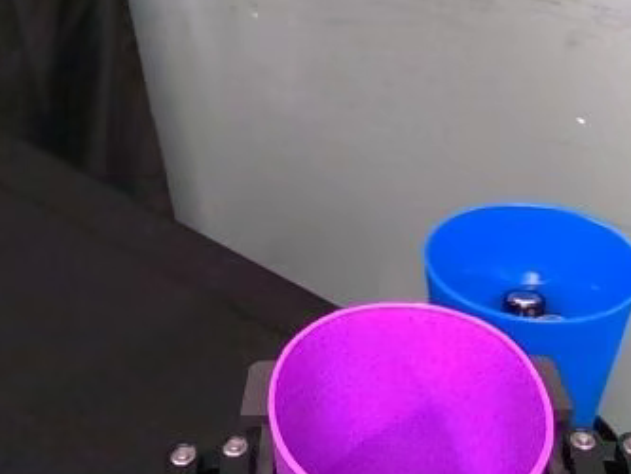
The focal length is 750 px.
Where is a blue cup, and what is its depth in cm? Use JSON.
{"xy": [493, 255], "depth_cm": 24.6}
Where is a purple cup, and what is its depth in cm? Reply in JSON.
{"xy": [410, 416], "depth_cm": 16.7}
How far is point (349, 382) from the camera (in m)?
0.164
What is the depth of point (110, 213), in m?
0.596
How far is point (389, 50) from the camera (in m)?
0.768
